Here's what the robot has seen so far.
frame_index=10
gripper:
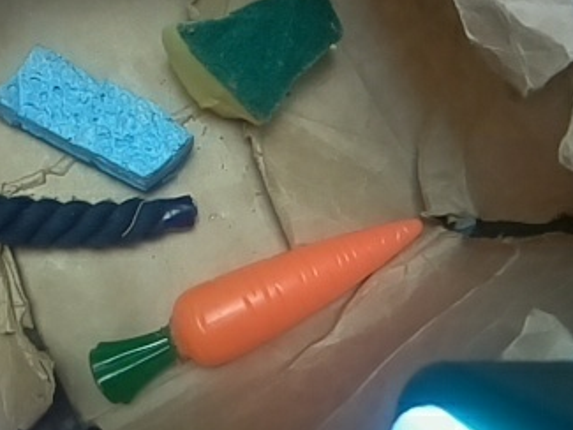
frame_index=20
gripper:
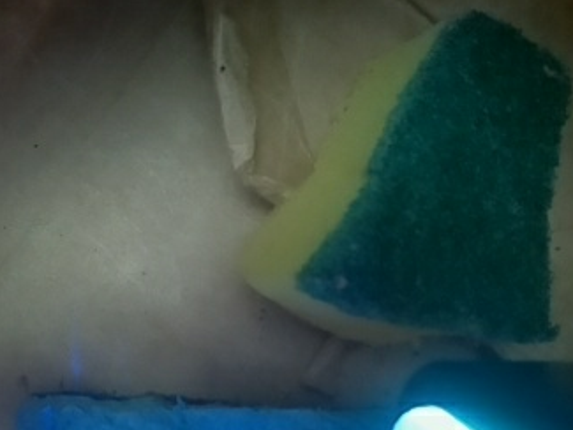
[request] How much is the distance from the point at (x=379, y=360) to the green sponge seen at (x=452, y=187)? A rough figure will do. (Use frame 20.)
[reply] about 45 millimetres
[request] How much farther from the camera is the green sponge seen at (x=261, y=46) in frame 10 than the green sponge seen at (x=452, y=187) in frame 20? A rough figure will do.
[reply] 107 millimetres
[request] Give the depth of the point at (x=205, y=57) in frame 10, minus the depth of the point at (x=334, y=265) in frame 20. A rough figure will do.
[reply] 106 millimetres
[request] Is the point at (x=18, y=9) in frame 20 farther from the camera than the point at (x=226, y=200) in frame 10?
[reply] nope
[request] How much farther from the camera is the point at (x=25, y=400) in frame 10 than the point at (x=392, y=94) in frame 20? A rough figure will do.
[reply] 86 millimetres
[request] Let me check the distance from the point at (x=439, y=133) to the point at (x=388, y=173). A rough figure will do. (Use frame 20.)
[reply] about 11 millimetres
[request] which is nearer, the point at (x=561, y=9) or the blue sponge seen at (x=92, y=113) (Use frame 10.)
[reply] the point at (x=561, y=9)
